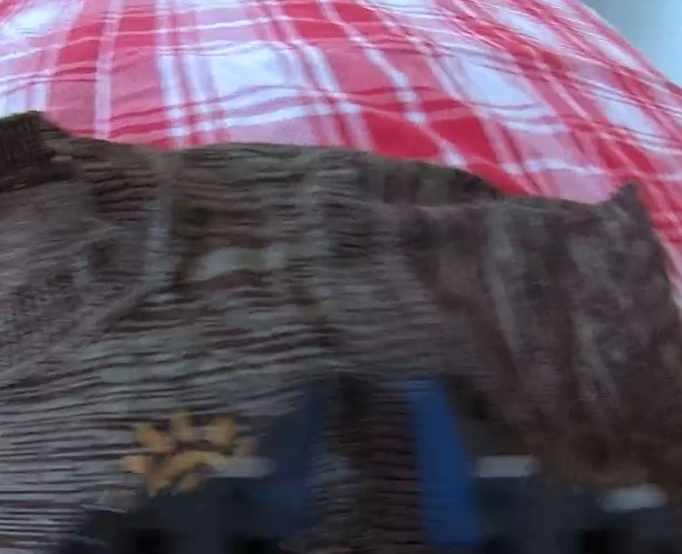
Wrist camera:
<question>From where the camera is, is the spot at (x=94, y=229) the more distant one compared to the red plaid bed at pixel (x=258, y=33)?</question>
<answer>no</answer>
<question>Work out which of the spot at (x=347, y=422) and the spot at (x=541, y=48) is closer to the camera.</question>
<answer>the spot at (x=347, y=422)</answer>
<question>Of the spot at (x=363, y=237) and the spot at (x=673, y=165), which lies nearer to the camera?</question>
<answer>the spot at (x=363, y=237)</answer>
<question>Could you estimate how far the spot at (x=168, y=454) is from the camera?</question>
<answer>4.0 inches</answer>
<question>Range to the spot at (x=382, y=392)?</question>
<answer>4.7 inches</answer>
